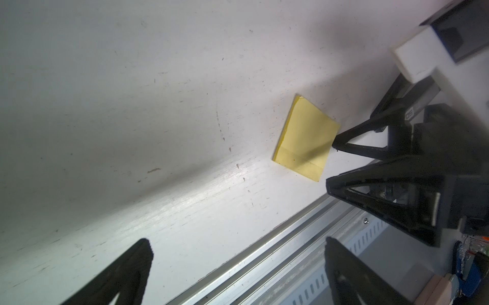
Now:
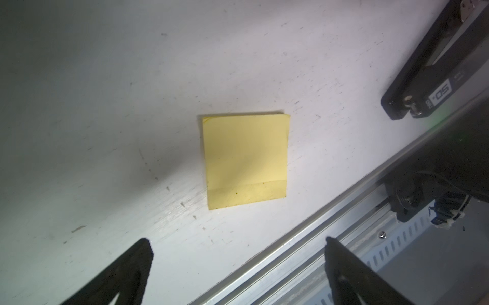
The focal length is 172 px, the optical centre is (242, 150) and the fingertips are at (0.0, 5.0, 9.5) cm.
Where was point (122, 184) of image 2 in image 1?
[197, 138]
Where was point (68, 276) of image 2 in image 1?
[132, 216]
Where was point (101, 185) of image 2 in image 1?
[182, 135]
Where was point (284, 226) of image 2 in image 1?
[303, 202]
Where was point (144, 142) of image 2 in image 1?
[221, 106]
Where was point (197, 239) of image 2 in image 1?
[242, 200]
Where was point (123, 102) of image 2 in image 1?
[214, 71]
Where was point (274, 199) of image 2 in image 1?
[310, 179]
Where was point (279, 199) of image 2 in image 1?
[313, 181]
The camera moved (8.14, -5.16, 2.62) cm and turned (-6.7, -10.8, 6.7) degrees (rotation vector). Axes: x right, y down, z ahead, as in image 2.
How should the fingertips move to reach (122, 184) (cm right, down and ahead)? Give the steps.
Same point in image 1: (197, 138)
Lens distortion: small
Corrected for the turn = (197, 138) rotated by (6.7, 10.8, -6.7) degrees = (228, 122)
Shift in x = 228 − 122 = 106 px
Pixels from centre = 228 − 242 = -14 px
Depth = (focal length × move right − pixels from centre × move ahead) ÷ shift = (172 × 8.14 − (-14) × 2.62) ÷ 106 = (1400.08 − (-36.68)) ÷ 106 = 1436.76 ÷ 106 = 13.6 cm
Right of the camera ≈ -9.5 cm
Down from the camera ≈ 2.5 cm
Offset = (right, down, depth) − fingertips = (-9.5, 2.5, 13.6) − (0.0, 5.0, 9.5) = (-9.5, -2.5, 4.1) cm
Would the fingertips close on that exact spot? no
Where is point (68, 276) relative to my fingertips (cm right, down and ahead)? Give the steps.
Same point in image 1: (132, 216)
Lens distortion: small
Corrected for the turn = (132, 216) rotated by (6.7, 10.8, -6.7) degrees = (182, 198)
Shift in x = 182 − 68 = 114 px
Pixels from centre = 182 − 242 = -60 px
Depth = (focal length × move right − pixels from centre × move ahead) ÷ shift = (172 × 8.14 − (-60) × 2.62) ÷ 114 = (1400.08 − (-157.2)) ÷ 114 = 1557.28 ÷ 114 = 13.7 cm
Right of the camera ≈ -13.9 cm
Down from the camera ≈ 9.5 cm
Offset = (right, down, depth) − fingertips = (-13.9, 9.5, 13.7) − (0.0, 5.0, 9.5) = (-13.9, 4.5, 4.2) cm
Would the fingertips close on that exact spot? no
